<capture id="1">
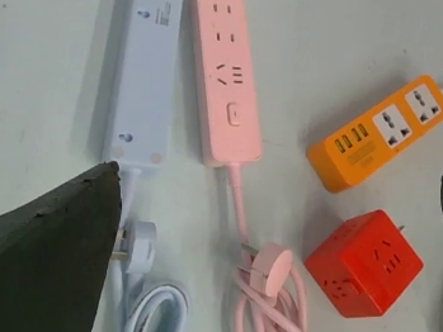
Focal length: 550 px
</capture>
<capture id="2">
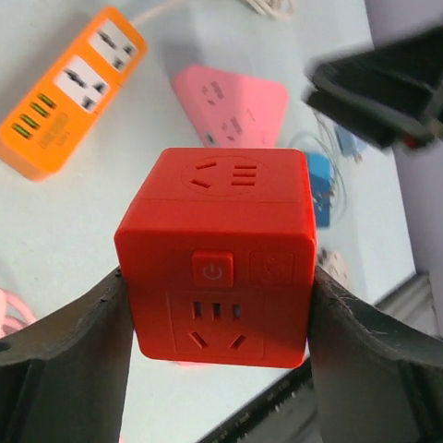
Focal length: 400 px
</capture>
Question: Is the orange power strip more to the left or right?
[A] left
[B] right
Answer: [A]

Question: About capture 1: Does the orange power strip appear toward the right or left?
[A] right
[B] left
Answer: [A]

